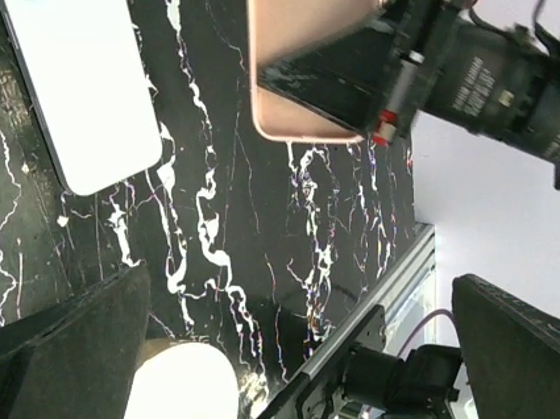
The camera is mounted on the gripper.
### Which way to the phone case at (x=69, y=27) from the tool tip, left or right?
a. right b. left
b

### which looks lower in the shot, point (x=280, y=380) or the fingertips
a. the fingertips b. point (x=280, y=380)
b

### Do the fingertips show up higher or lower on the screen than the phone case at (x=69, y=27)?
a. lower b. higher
a

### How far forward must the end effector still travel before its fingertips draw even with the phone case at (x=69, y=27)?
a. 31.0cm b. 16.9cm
b

